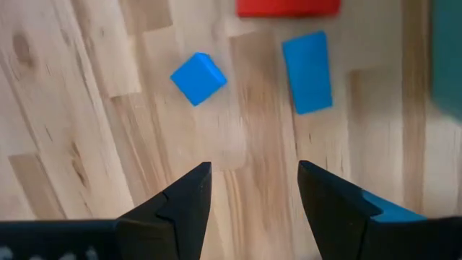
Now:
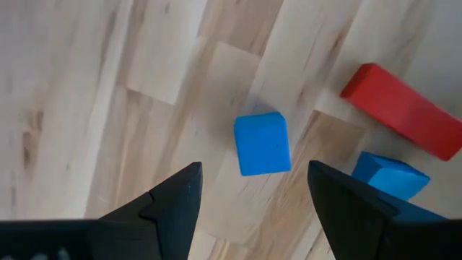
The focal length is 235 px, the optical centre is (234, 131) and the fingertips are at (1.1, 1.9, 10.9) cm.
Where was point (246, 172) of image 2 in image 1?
[196, 102]
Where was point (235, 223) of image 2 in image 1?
[229, 152]
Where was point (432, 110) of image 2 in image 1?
out of view
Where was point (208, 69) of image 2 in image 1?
[147, 54]
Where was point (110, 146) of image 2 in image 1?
[121, 142]
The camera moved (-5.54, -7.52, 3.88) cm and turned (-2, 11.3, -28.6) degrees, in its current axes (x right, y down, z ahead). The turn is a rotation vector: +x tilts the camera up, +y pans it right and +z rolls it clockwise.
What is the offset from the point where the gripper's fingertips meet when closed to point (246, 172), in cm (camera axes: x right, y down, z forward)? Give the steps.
Match in image 1: (196, 102)
Lens distortion: small
Without the rotation = (196, 102) rotated by (2, -11.3, 28.6) degrees = (170, 65)
Parallax in y = 65 - 172 = -107 px
Pixels from centre = 65 - 131 = -66 px
Depth = (focal length * move down - pixels from centre * move ahead) / parallax = (235 * (-7.52) - (-66) * 3.88) / (-107) = (-1767.2 - (-256.08)) / (-107) = -1511.12 / (-107) = 14.1 cm
Right of the camera = (x - centre x) * depth / focal length = (246 - 234) * 14.1 / 235 = 0.7 cm
Down from the camera = (y - centre y) * depth / focal length = (172 - 131) * 14.1 / 235 = 2.5 cm
Offset = (right, down, depth) - fingertips = (0.7, 2.5, 14.1) - (1.1, 1.9, 10.9) = (-0.4, 0.6, 3.2) cm
Between the fingers? no
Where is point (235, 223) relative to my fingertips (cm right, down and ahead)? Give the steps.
Match in image 1: (229, 152)
Lens distortion: small
Without the rotation = (229, 152) rotated by (2, -11.3, 28.6) degrees = (176, 128)
Parallax in y = 128 - 223 = -95 px
Pixels from centre = 128 - 131 = -3 px
Depth = (focal length * move down - pixels from centre * move ahead) / parallax = (235 * (-7.52) - (-3) * 3.88) / (-95) = (-1767.2 - (-11.64)) / (-95) = -1755.56 / (-95) = 18.5 cm
Right of the camera = (x - centre x) * depth / focal length = (235 - 234) * 18.5 / 235 = 0.1 cm
Down from the camera = (y - centre y) * depth / focal length = (223 - 131) * 18.5 / 235 = 7.2 cm
Offset = (right, down, depth) - fingertips = (0.1, 7.2, 18.5) - (1.1, 1.9, 10.9) = (-1.0, 5.3, 7.6) cm
Between the fingers? no
